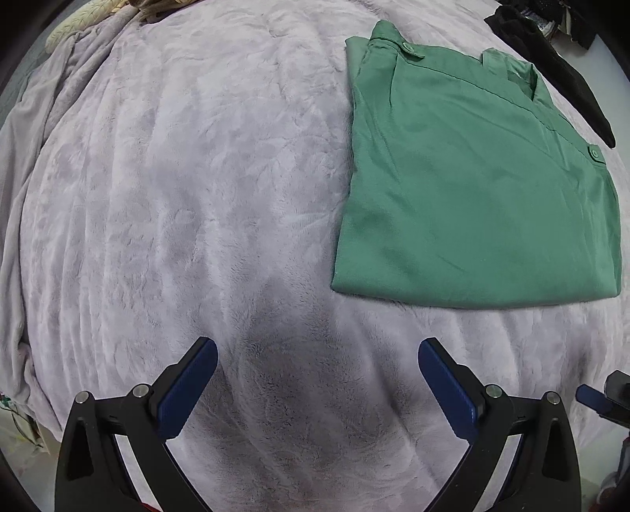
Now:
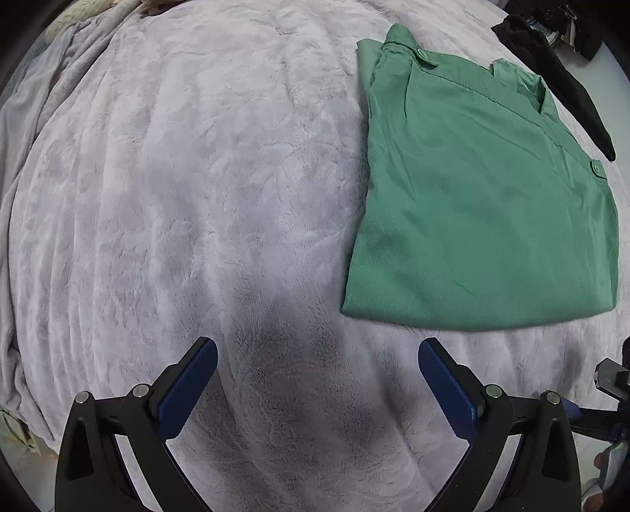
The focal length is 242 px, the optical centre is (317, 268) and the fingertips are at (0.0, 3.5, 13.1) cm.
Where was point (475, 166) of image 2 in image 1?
[462, 149]
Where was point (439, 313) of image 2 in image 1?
[429, 290]
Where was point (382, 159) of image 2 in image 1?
[365, 145]
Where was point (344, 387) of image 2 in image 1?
[335, 361]
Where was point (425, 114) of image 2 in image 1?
[410, 103]
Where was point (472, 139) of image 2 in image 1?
[459, 124]
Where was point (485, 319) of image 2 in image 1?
[477, 296]
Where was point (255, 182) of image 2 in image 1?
[251, 173]
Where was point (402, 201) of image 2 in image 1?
[385, 182]
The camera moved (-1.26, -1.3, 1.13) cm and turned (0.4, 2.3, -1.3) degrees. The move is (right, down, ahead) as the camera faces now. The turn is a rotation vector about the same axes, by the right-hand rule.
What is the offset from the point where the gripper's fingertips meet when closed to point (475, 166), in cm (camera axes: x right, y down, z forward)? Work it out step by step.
Match in image 1: (462, 149)
Lens distortion: too large to triangulate
Depth by eye ≈ 16.4 cm
Right of the camera ≈ 13.8 cm
Down from the camera ≈ -8.9 cm
From the fingertips = (right, down, depth) - fingertips = (13.8, -8.9, 16.4) - (0.0, 3.5, 13.1) = (13.8, -12.4, 3.3) cm
Between the fingers? no
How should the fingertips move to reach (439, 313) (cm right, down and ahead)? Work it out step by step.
Match in image 1: (429, 290)
Lens distortion: too large to triangulate
Depth by eye ≈ 13.6 cm
Right of the camera ≈ 7.6 cm
Down from the camera ≈ 2.9 cm
From the fingertips = (right, down, depth) - fingertips = (7.6, 2.9, 13.6) - (0.0, 3.5, 13.1) = (7.6, -0.6, 0.5) cm
Between the fingers? no
